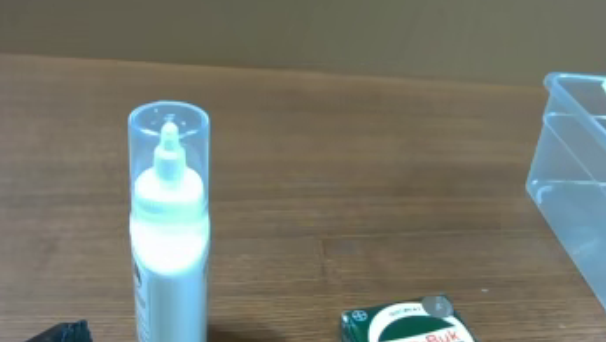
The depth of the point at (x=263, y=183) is 43.6 cm.
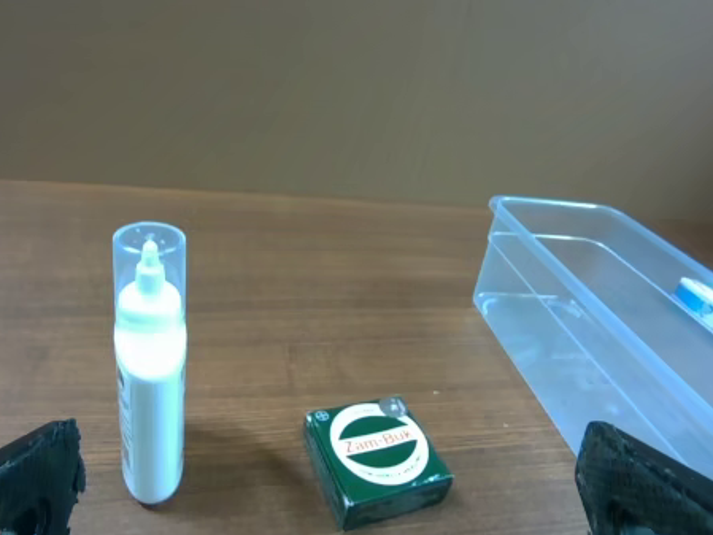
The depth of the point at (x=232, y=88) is 54.6 cm.
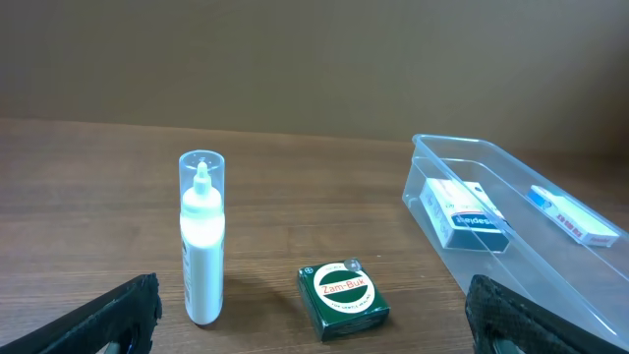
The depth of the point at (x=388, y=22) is 55.4 cm.
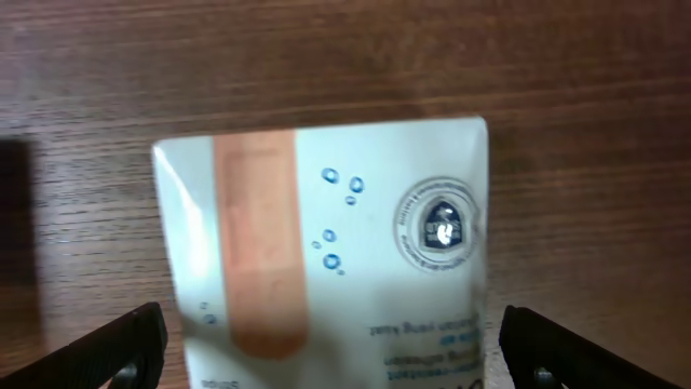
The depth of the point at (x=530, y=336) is 8.3 cm.
